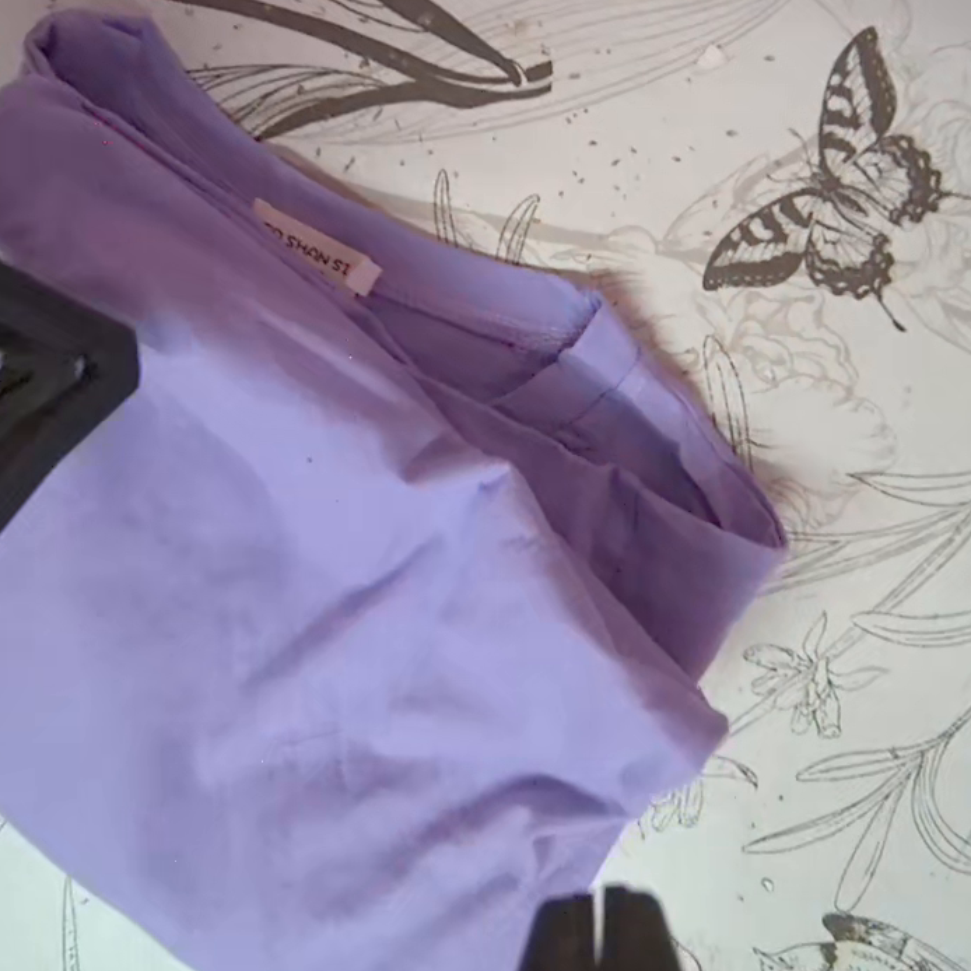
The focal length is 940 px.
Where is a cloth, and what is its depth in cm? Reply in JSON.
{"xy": [314, 662], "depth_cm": 28.6}
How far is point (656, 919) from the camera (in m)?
0.088
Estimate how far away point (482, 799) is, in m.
0.281
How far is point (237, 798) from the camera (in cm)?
29.6
